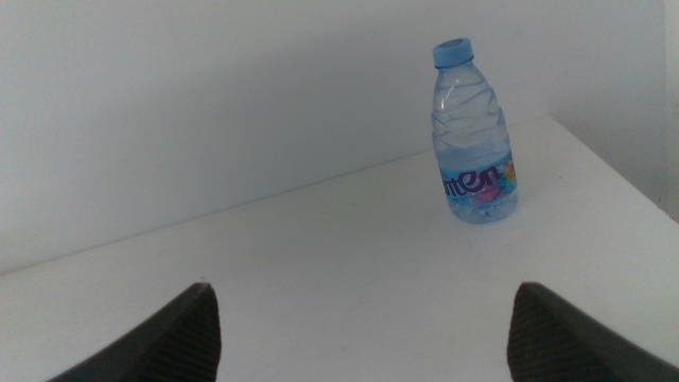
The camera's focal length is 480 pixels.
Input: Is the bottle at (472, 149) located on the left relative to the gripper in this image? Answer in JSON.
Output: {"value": false}
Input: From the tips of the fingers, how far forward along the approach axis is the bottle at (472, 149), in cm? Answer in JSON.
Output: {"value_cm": 29.2}
